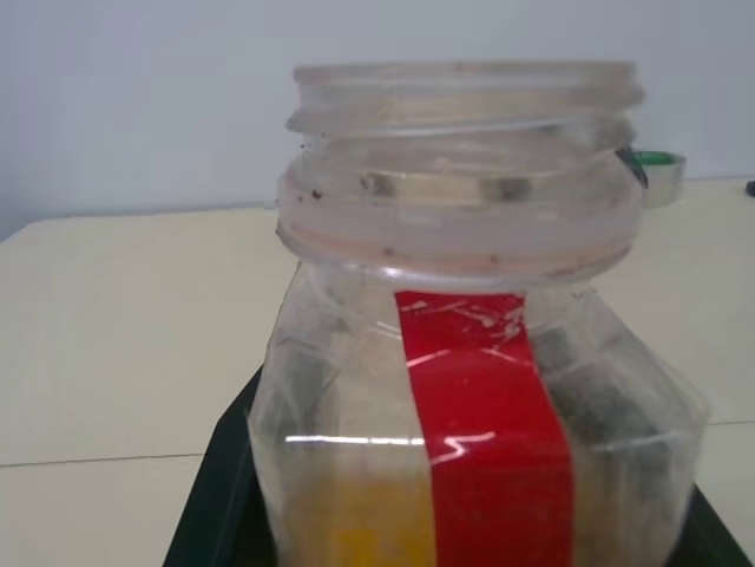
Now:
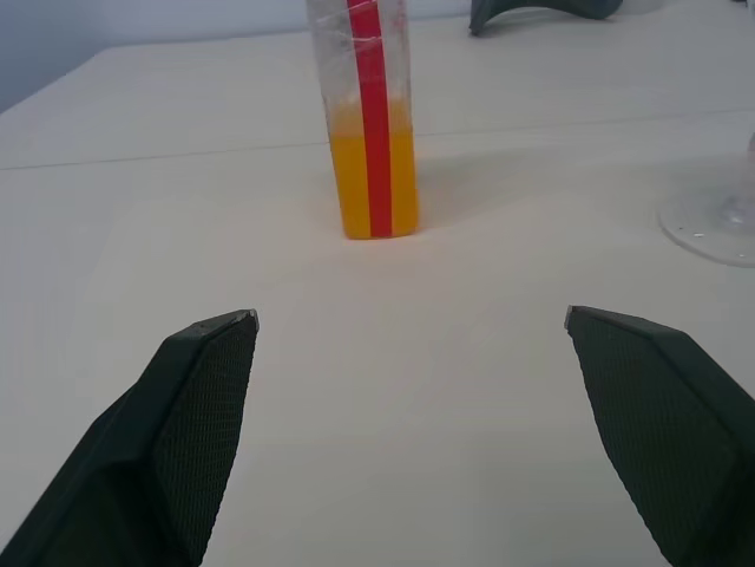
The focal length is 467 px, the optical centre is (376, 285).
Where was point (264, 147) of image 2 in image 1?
[168, 456]
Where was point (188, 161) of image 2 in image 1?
[36, 488]
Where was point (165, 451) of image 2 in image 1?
on the gripper
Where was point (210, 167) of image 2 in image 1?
[67, 509]
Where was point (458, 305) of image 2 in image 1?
out of view
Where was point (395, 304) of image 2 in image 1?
out of view
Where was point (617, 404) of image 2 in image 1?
on the gripper
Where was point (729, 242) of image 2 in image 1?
out of view
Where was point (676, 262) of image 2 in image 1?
out of view
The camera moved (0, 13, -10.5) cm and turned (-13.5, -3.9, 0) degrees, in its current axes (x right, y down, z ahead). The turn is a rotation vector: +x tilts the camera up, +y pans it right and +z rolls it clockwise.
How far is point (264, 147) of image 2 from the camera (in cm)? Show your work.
In image 1: (168, 456)
Lens distortion: small
Without the rotation = (168, 456) rotated by (13.5, 3.9, 0) degrees = (215, 336)
Shift in y = 336 - 147 = 189 px
Pixels from centre = 336 - 285 = 51 px
Depth = (focal length * move down - pixels from centre * move ahead) / shift = (467 * 13 - 51 * (-10.5)) / 189 = (6071 - (-535.5)) / 189 = 6606.5 / 189 = 35.0 cm
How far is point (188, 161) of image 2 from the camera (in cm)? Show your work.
In image 1: (36, 488)
Lens distortion: small
Without the rotation = (36, 488) rotated by (13.5, 3.9, 0) degrees = (103, 362)
Shift in y = 362 - 161 = 201 px
Pixels from centre = 362 - 285 = 77 px
Depth = (focal length * move down - pixels from centre * move ahead) / shift = (467 * 13 - 77 * (-10.5)) / 201 = (6071 - (-808.5)) / 201 = 6879.5 / 201 = 34.2 cm
